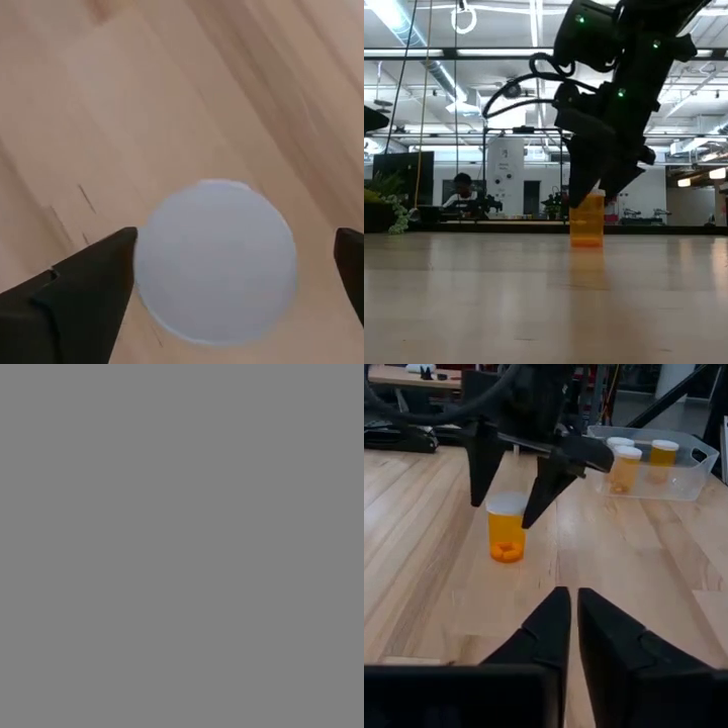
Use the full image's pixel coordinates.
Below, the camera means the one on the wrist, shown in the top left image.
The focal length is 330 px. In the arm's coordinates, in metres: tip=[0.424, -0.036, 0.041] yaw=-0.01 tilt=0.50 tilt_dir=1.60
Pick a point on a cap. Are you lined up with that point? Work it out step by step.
Cap: pixel (217, 259)
Going straight down, the gripper lands at: (239, 239)
Offset right in the image: about -0.007 m
Offset up in the image: about -0.005 m
Image right, in the arm's axes = (cos(yaw), sin(yaw)) = (cos(-0.01), sin(-0.01)) = (1.000, -0.010)
Image up, in the arm's axes = (-sin(yaw), cos(yaw)) = (0.010, 1.000)
Move = offset right * image right + offset up * image up = -0.007 * (1.000, -0.010) + (-0.005) * (0.010, 1.000) = (-0.007, -0.005) m
Target = tip + move = (0.424, -0.036) + (-0.007, -0.005) = (0.417, -0.041) m
Distance to move = sqrt((-0.007)^2 + (-0.005)^2) = 0.009 m
Lined up (within 0.02 m)? 0.009 < 0.02, so yes
